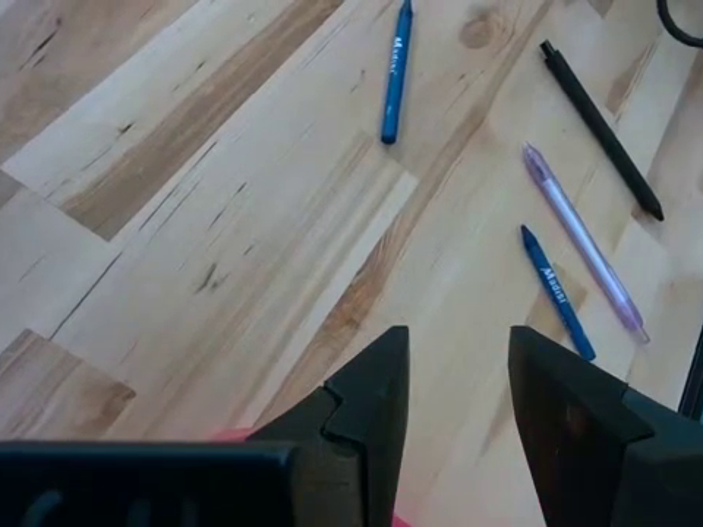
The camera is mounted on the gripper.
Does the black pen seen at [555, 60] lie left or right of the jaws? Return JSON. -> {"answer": "right"}
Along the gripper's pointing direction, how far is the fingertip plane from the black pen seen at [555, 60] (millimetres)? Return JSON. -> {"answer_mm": 238}
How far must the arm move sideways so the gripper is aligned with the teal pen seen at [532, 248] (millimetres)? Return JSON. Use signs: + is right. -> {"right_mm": 52}
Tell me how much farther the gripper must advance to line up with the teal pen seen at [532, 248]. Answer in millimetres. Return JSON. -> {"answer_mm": 164}
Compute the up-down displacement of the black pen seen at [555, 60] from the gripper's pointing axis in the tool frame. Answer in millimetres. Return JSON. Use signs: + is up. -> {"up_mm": 77}
